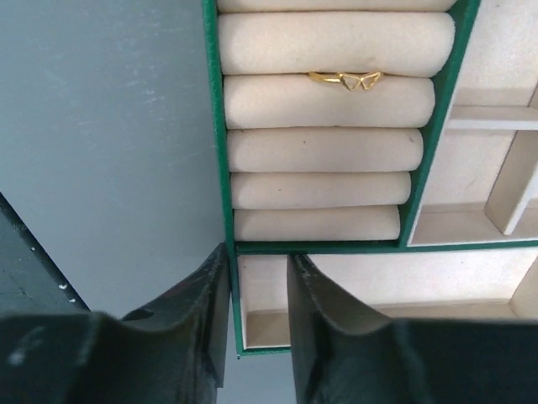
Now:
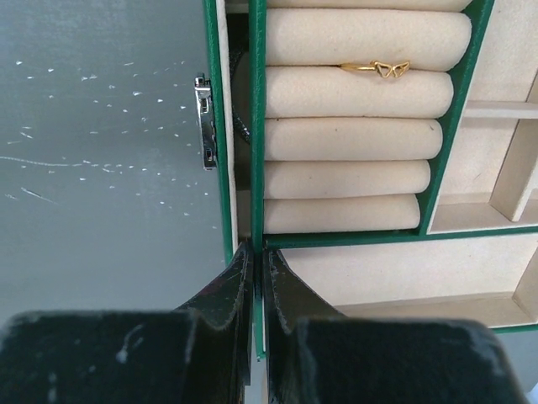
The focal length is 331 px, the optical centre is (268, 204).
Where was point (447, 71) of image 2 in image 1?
moved
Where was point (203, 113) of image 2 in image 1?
moved
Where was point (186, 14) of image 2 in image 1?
out of view
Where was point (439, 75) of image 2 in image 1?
moved
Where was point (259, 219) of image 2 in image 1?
moved
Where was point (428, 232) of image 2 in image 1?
moved
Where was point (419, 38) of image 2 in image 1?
moved
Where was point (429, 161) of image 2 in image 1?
moved
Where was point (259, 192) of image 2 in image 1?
moved
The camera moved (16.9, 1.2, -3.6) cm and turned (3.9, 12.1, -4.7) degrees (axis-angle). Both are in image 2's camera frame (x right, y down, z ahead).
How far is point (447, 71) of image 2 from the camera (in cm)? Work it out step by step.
In image 1: it moved, so can't triangulate
Depth by eye ≈ 11.2 cm
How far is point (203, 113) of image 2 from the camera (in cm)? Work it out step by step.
In image 1: it moved, so can't triangulate
Depth by eye ≈ 12.2 cm
